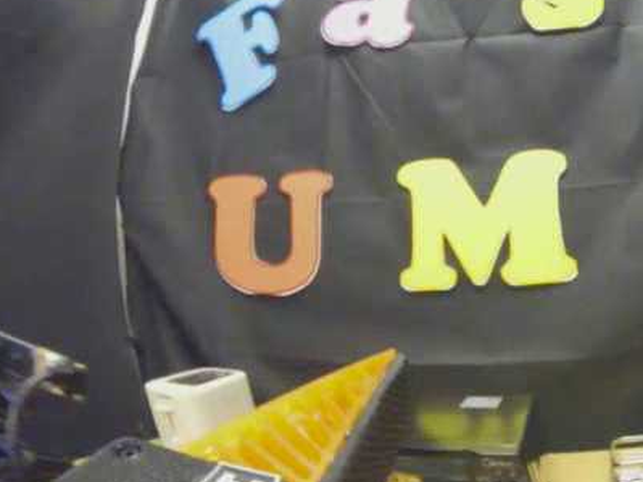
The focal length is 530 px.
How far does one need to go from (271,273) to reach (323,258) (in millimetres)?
133

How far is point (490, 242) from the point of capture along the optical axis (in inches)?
39.41

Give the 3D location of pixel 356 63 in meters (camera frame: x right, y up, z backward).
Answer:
(0.068, 0.474, -1.187)

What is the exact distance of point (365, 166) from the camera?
113.8 cm

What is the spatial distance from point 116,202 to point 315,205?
614mm

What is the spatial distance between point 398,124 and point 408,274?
37.3 centimetres

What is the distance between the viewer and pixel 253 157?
4.140 feet

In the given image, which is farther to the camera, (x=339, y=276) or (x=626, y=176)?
(x=339, y=276)

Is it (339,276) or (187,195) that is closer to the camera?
(339,276)

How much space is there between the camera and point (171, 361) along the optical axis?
129.7cm

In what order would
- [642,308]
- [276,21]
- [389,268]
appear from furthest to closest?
1. [276,21]
2. [389,268]
3. [642,308]

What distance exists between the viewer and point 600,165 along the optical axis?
3.010 ft

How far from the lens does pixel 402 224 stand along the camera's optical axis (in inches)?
42.79

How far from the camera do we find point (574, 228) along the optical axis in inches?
36.54

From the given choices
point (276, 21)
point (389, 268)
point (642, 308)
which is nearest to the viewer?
point (642, 308)

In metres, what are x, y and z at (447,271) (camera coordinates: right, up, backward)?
(0.250, -0.071, -1.031)

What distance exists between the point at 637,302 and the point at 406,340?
0.46m

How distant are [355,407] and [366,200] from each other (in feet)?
3.26

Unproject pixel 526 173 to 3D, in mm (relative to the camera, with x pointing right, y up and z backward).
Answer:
(414, 154, -991)

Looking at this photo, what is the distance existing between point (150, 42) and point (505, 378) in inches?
54.53

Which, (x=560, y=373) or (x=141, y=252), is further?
(x=141, y=252)

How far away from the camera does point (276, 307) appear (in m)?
1.18

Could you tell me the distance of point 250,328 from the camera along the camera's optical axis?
119.9cm
